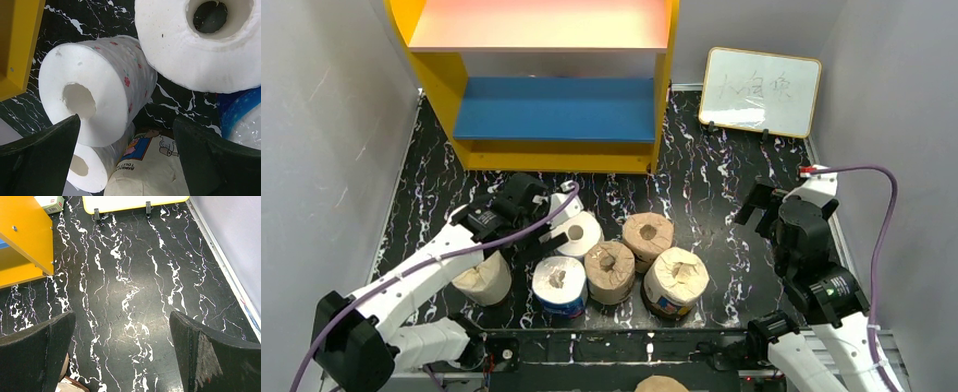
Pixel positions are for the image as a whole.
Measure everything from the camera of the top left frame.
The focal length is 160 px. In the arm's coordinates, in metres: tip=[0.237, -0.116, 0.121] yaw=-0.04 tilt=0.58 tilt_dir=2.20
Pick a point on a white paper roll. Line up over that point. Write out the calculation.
White paper roll: pixel (102, 81)
Spot straight below the gripper: (125, 119)
Gap right in the image ≈ -0.019 m
Gap up in the image ≈ 0.035 m
Image right, in the arm's axes = (cos(yaw), sin(yaw)) = (cos(-0.04), sin(-0.04)) = (0.999, -0.040)
Image up, in the arm's axes = (-sin(yaw), cos(yaw)) = (0.040, 0.999)
Move = gap right × image right + gap up × image up = -0.019 × (0.999, -0.040) + 0.035 × (0.040, 0.999) = (-0.018, 0.036) m
Goal = tip + move = (0.237, -0.116) + (-0.018, 0.036) = (0.219, -0.080) m
Length of the move = √((-0.018)² + 0.036²) = 0.040 m
Lined up to begin with (within 0.02 m)? 0.040 ≥ 0.02, so no
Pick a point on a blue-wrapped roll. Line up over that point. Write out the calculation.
Blue-wrapped roll: pixel (240, 118)
Spot straight below the gripper: (125, 119)
Gap right in the image ≈ 0.087 m
Gap up in the image ≈ 0.022 m
Image right, in the arm's axes = (cos(yaw), sin(yaw)) = (cos(-0.04), sin(-0.04)) = (0.999, -0.040)
Image up, in the arm's axes = (-sin(yaw), cos(yaw)) = (0.040, 0.999)
Move = gap right × image right + gap up × image up = 0.087 × (0.999, -0.040) + 0.022 × (0.040, 0.999) = (0.088, 0.018) m
Goal = tip + move = (0.237, -0.116) + (0.088, 0.018) = (0.325, -0.098) m
Length of the move = √(0.088² + 0.018²) = 0.090 m
Lined up to begin with (within 0.02 m)? 0.090 ≥ 0.02, so no
